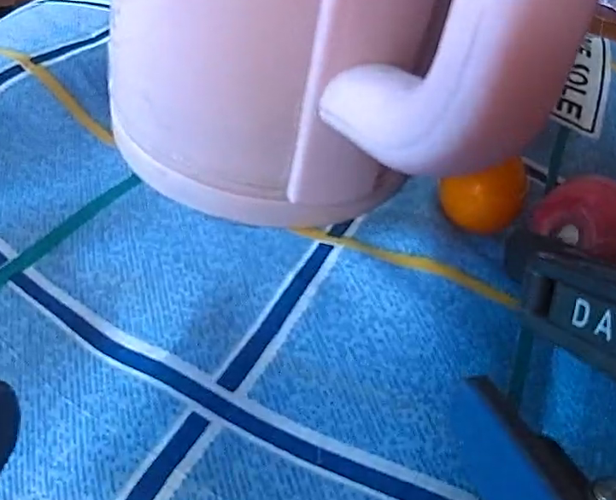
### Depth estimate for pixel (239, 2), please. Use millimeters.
132

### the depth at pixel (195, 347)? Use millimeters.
147

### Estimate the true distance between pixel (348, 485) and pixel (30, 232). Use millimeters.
126

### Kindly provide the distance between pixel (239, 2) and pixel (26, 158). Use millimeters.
105

